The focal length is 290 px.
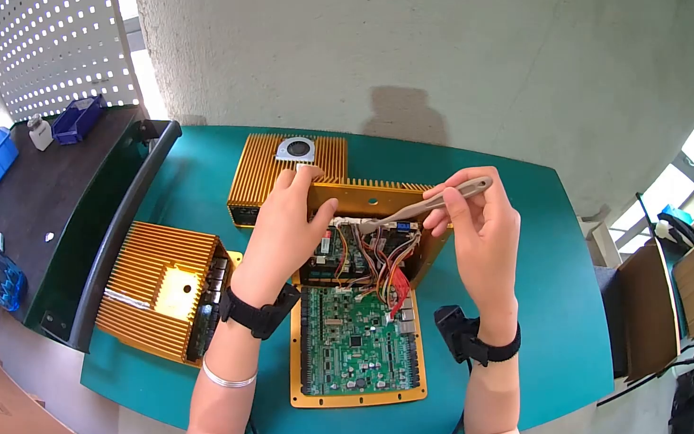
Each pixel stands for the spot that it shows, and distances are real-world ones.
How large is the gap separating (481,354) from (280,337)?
25.4 cm

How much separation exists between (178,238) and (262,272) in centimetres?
19.6

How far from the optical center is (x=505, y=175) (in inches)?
25.35

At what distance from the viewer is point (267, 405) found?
11.96 inches

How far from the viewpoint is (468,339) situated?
0.265m

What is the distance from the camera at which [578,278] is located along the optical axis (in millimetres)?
467

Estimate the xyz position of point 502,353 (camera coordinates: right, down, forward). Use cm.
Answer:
(15.3, 13.2, 23.2)

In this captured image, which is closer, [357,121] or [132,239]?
[132,239]

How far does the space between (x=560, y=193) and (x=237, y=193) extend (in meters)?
0.748

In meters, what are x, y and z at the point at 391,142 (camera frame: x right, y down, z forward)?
(0.103, -0.170, 0.653)

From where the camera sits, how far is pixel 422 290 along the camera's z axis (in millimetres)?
427

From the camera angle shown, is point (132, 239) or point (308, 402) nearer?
point (308, 402)

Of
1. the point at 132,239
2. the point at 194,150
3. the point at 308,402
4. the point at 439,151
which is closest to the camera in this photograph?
the point at 308,402

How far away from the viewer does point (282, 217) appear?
0.895ft

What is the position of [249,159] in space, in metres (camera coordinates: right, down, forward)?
(-0.162, -0.095, 0.459)

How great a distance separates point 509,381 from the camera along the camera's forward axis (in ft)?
0.812

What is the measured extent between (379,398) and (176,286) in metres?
0.308

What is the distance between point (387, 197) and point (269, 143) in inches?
9.85

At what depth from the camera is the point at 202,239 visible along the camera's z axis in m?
0.367

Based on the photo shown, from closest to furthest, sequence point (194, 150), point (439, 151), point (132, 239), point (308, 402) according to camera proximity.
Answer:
point (308, 402) < point (132, 239) < point (194, 150) < point (439, 151)

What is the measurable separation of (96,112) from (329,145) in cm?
52.0

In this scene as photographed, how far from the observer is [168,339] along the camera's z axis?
0.285 metres
